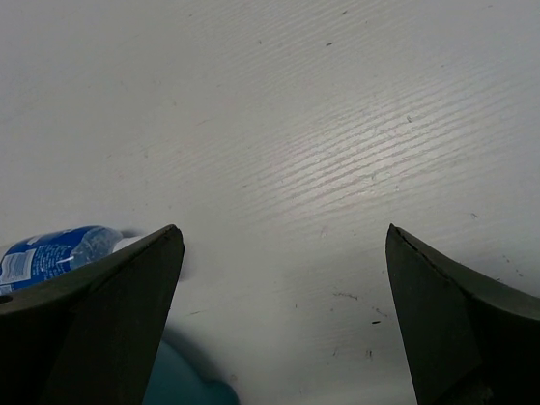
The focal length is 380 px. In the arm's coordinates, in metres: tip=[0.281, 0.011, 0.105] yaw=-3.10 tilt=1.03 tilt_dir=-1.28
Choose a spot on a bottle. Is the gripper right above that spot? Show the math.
Bottle: pixel (42, 257)
Spot straight below the gripper: (347, 233)
Offset right in the picture ≈ -0.194 m
Offset up in the picture ≈ -0.018 m
Picture right, in the arm's axes = (cos(yaw), sin(yaw)) = (cos(-3.10), sin(-3.10)) = (-0.999, -0.042)
Picture up, in the arm's axes = (-sin(yaw), cos(yaw)) = (0.042, -0.999)
Move = offset right * picture right + offset up * picture up = -0.194 * (-0.999, -0.042) + (-0.018) * (0.042, -0.999) = (0.193, 0.026) m
Goal = tip + move = (0.281, 0.011) + (0.193, 0.026) = (0.474, 0.037) m
Distance to move = sqrt(0.193^2 + 0.026^2) = 0.195 m
Lined up (within 0.02 m)? 0.195 >= 0.02, so no
